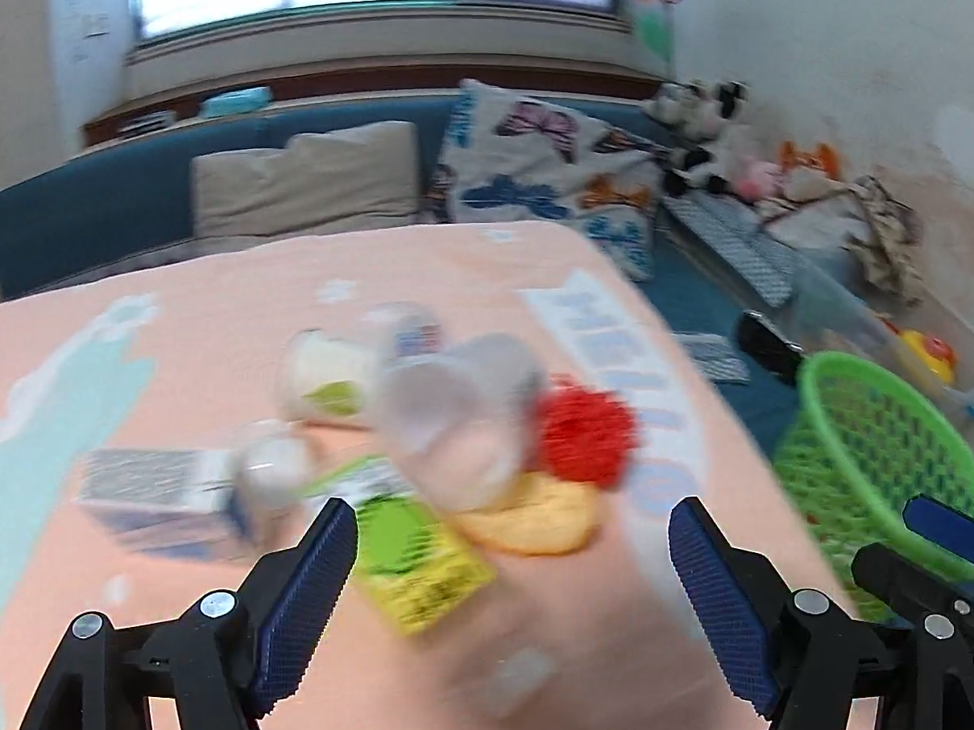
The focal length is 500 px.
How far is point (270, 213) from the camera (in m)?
1.040
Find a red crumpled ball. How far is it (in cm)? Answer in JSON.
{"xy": [586, 437], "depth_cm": 29.0}
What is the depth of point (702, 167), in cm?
118.4
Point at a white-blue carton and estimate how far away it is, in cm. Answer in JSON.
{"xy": [160, 496], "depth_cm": 20.7}
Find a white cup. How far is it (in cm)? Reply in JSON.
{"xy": [321, 375], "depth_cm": 30.3}
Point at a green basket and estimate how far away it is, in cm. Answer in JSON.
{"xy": [889, 472], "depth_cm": 43.2}
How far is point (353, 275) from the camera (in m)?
0.502
